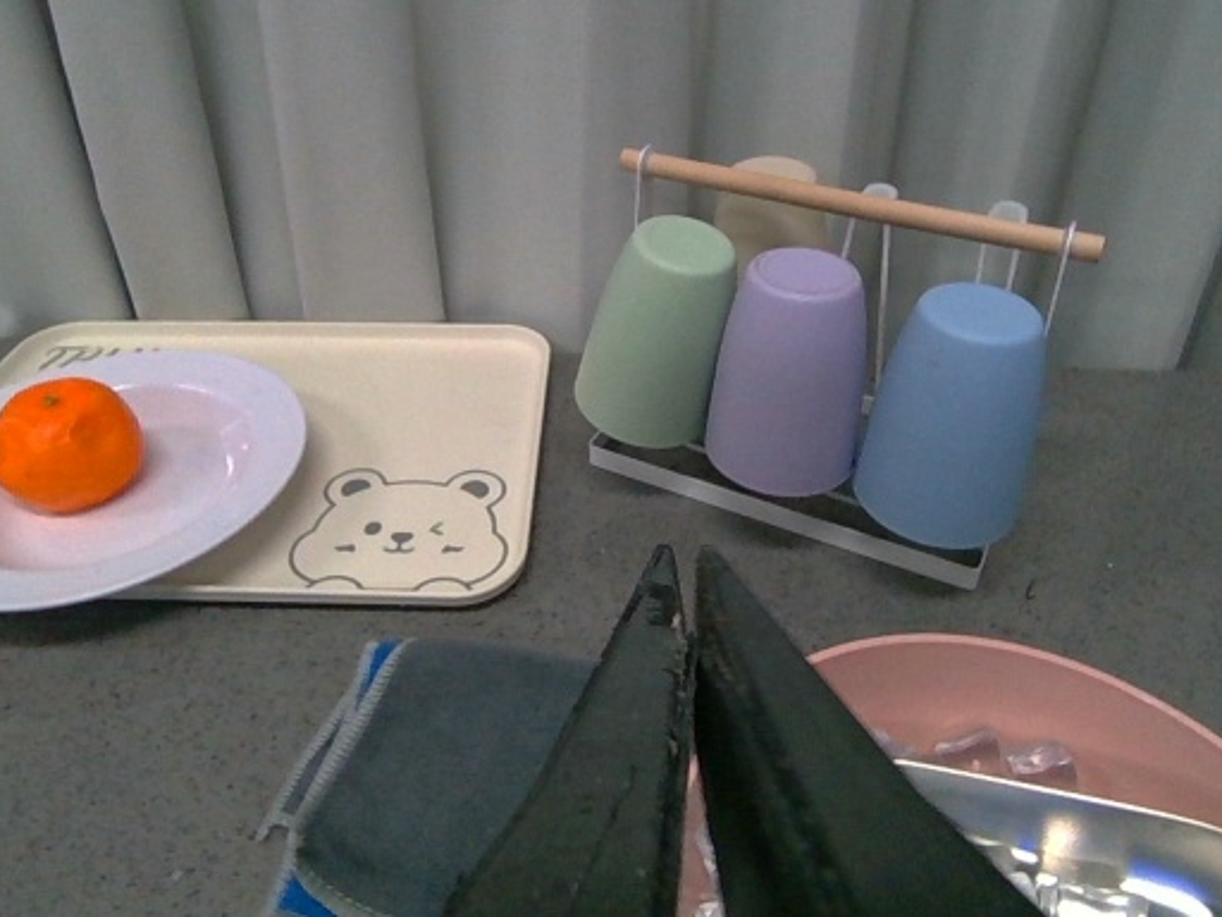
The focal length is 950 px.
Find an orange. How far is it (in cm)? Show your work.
Location: (65, 440)
Edge pixels: (65, 378), (65, 512)
Size in the image = 512 - 378 = 134 px
Actual size: about 7.4 cm
Distance = focal length * actual size / size in the image = 950 * 7.4 / 134 = 52.5 cm
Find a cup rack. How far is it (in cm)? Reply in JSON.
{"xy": [834, 517], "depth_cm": 50.8}
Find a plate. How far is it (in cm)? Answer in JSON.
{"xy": [225, 426], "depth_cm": 58.5}
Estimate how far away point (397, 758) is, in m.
0.382
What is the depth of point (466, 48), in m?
0.598
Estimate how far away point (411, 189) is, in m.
0.637
